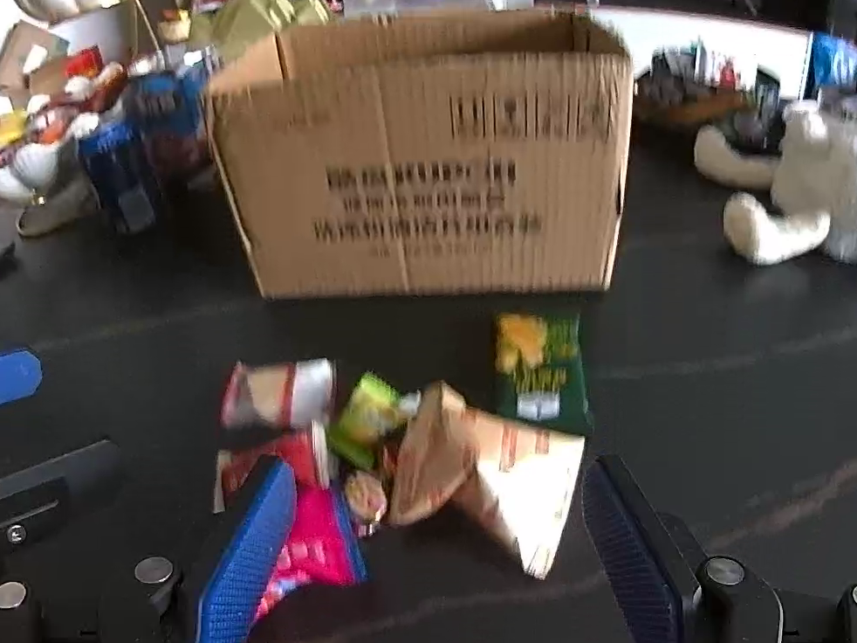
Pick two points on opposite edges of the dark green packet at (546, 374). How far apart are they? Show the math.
True span ≈ 4.6 cm
Edge pixels: (497, 374), (583, 374)
Apparent span = 583 - 497 = 86 px
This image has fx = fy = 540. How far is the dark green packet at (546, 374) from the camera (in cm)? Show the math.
Depth = focal length × true span / apparent span = 540 × 4.6 / 86 = 28.9 cm
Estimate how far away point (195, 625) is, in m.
0.065
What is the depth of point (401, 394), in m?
0.288
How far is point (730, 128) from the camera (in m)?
0.456
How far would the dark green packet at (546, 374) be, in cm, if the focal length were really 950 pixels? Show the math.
Depth = focal length × true span / apparent span = 950 × 4.6 / 86 = 50.8 cm
